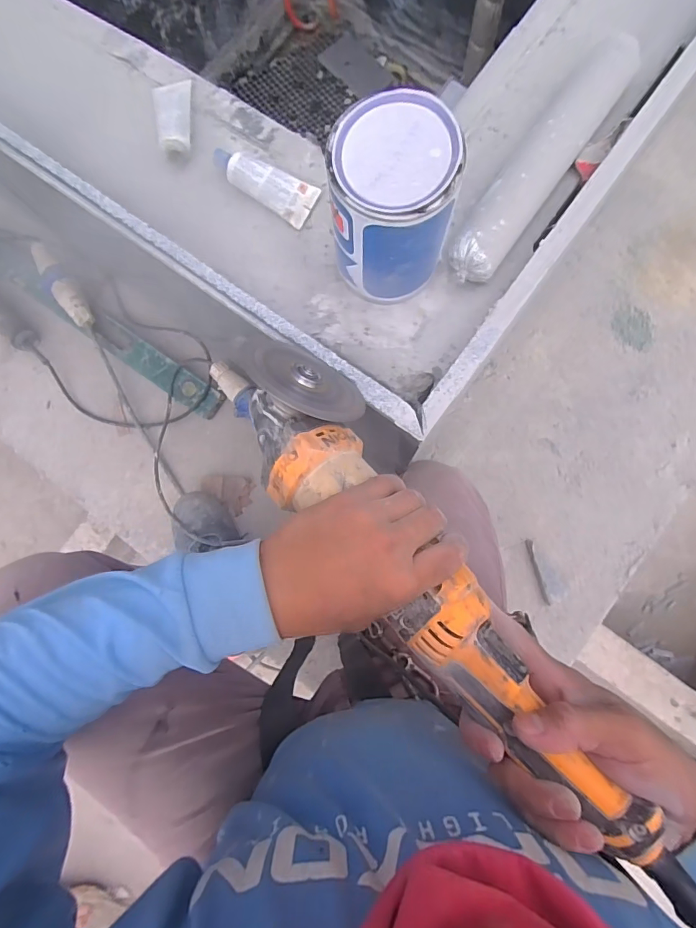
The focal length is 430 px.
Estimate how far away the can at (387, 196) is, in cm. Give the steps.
Edges: (395, 88), (395, 302)
True size ≈ 18.4 cm
Size in pixels = 302 - 88 = 214 px
Depth = focal length × true size / size in pixels = 430 × 18.4 / 214 = 37.0 cm
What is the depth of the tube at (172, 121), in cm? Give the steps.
Edges: (180, 81), (180, 155)
True size ≈ 7.9 cm
Size in pixels = 155 - 81 = 74 px
Depth = focal length × true size / size in pixels = 430 × 7.9 / 74 = 45.9 cm
